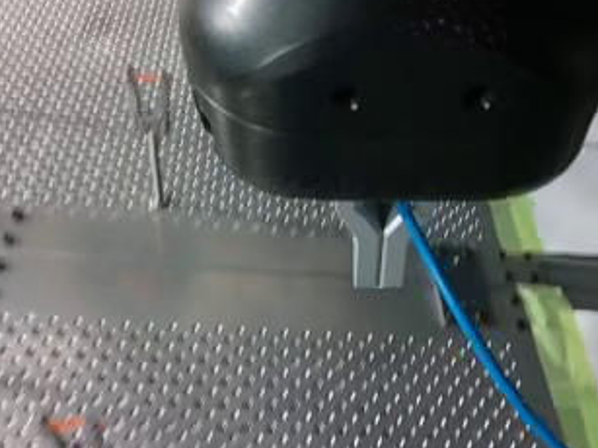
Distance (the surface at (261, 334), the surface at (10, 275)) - 0.231 m.
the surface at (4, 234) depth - 0.576 m.
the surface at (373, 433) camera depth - 0.493 m.
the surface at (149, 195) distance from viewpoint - 0.632 m.
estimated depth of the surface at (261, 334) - 0.545 m.
